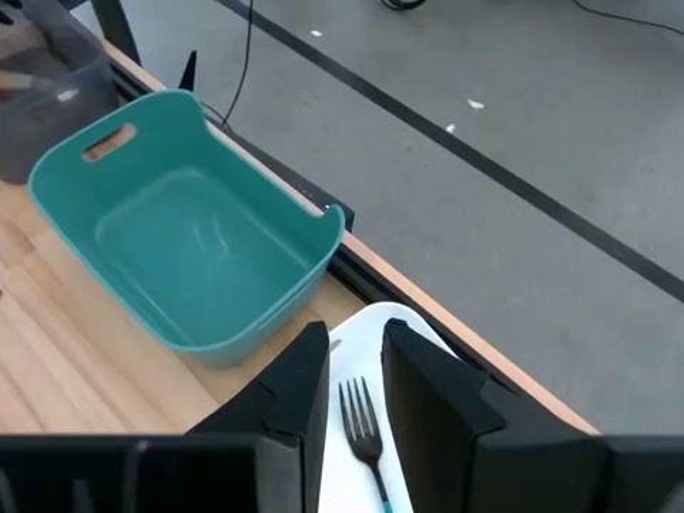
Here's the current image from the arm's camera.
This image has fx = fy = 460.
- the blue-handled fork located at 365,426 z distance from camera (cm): 31.0
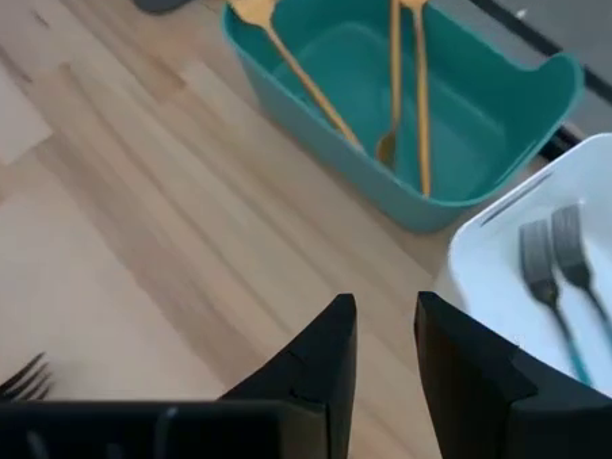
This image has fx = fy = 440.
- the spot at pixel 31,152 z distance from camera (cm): 33.5
